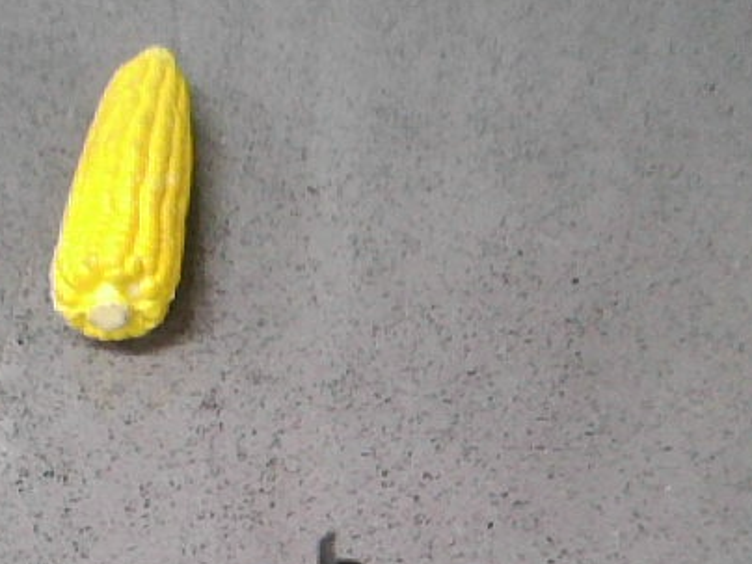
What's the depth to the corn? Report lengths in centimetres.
about 35.2 cm

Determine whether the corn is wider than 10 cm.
nope

